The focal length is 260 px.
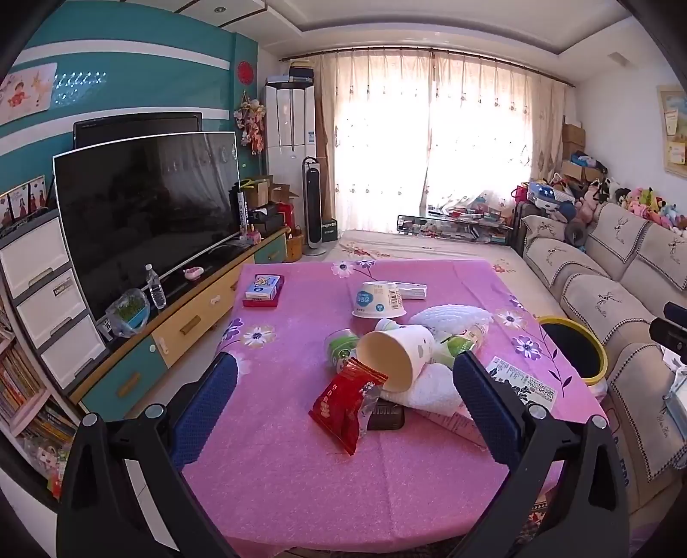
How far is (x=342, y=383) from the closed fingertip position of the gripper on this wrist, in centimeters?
15.2

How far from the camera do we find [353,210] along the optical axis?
2.991 m

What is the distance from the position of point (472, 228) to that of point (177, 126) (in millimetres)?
2755

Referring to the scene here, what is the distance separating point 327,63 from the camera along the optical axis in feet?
7.332

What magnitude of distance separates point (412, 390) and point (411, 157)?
2866 millimetres

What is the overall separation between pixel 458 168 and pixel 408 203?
720 mm

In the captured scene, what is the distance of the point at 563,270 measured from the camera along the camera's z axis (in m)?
1.323

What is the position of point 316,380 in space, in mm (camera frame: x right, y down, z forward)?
(-34, 132, 344)

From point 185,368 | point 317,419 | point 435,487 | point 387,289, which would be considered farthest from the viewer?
point 185,368

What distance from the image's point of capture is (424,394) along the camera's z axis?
261 millimetres

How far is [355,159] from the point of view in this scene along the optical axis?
2738mm

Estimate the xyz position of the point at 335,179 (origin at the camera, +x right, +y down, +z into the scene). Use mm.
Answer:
(-66, -1196, 2877)

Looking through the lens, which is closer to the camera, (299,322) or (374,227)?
(299,322)

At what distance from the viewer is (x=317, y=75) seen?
2.322 metres

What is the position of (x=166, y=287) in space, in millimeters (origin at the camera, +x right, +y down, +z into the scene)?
(-996, 26, 1274)

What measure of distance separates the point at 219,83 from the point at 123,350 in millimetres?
2199

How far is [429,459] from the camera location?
230 mm

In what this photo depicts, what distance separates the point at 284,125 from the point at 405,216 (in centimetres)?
158.5

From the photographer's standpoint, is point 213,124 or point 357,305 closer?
point 357,305

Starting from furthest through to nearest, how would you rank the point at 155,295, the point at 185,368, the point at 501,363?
the point at 185,368
the point at 155,295
the point at 501,363

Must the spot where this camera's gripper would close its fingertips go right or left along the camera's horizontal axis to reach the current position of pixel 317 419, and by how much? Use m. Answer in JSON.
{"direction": "left", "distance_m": 0.027}

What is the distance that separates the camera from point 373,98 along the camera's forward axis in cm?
235.5

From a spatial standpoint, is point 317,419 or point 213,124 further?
point 213,124

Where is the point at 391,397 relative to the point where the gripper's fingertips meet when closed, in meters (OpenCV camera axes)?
(0.057, 0.091, 0.139)

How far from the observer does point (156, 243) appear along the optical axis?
4.229ft

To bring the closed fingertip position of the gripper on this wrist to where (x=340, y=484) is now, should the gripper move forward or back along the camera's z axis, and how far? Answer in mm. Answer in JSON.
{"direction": "forward", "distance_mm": 80}

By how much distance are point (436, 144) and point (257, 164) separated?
1907 mm
